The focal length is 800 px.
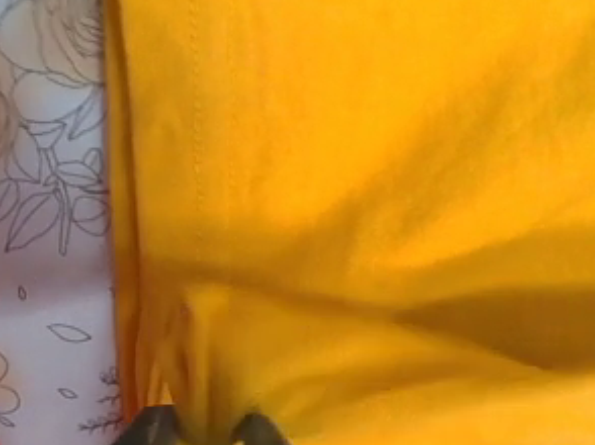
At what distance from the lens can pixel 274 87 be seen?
16.5 centimetres

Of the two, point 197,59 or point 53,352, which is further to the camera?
point 53,352

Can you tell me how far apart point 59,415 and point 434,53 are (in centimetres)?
12.2

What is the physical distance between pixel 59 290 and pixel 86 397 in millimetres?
31

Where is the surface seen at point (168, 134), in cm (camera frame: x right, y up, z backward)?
(-2.6, 1.7, -16.1)

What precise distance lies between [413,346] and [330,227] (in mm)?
35

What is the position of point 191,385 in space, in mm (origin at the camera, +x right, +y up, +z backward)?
(-22, -34, -162)

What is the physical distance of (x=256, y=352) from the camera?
0.17 m

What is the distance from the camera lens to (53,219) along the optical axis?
0.566 ft

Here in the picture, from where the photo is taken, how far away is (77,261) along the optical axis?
0.18 meters

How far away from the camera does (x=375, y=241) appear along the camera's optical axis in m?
0.18

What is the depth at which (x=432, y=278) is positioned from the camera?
0.612 ft

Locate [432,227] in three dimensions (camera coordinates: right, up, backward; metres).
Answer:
(0.029, -0.002, -0.182)

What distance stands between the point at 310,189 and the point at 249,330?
0.108 ft

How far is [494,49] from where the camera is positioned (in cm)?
17.3

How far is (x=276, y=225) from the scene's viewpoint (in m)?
0.17

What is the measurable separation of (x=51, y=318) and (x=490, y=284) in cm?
10.4

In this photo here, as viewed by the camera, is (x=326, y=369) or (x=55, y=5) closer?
(x=55, y=5)

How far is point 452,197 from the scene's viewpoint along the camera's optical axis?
18.1 centimetres

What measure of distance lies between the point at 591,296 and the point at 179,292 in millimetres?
101
